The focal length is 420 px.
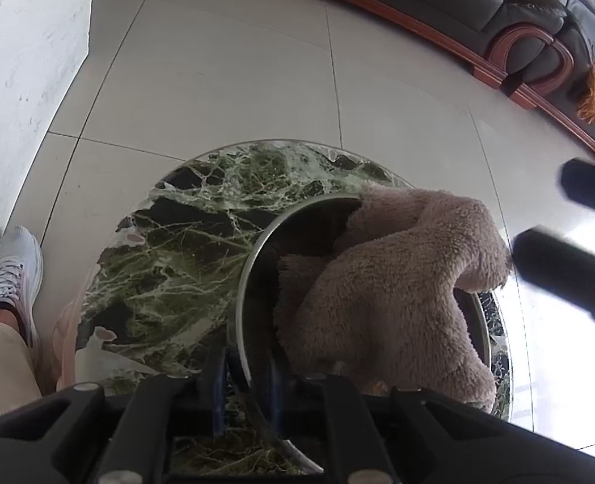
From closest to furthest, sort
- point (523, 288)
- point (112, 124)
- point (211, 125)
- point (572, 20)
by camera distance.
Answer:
point (112, 124) < point (211, 125) < point (523, 288) < point (572, 20)

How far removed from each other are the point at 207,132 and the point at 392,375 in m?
0.860

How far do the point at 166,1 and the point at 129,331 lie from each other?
4.050 feet

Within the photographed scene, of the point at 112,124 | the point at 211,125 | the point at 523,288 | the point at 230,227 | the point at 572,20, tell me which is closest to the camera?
the point at 230,227

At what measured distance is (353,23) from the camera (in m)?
1.429

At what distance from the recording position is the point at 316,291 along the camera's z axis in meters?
0.161

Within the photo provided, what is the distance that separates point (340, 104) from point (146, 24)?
23.43 inches

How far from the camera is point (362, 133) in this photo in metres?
1.135

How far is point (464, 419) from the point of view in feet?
0.264

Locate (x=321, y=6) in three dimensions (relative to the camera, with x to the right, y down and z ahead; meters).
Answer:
(0.112, -0.872, 1.401)

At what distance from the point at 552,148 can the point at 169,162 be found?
68.11 inches

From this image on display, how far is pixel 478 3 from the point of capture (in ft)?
4.355

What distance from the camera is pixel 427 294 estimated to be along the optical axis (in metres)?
0.147

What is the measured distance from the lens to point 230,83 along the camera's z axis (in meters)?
1.021

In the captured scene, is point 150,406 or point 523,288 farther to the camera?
point 523,288

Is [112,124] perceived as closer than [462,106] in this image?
Yes

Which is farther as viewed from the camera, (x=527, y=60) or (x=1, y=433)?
(x=527, y=60)

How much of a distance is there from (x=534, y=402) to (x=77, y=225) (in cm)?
120.7

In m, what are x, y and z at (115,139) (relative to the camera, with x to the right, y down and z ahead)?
(-0.377, -0.220, 0.814)

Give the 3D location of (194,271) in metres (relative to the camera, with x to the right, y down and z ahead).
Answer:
(-0.053, 0.015, 0.214)

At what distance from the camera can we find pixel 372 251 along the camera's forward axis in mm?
158

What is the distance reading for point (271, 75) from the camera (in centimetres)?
110.1

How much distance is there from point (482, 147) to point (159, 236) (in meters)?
1.429
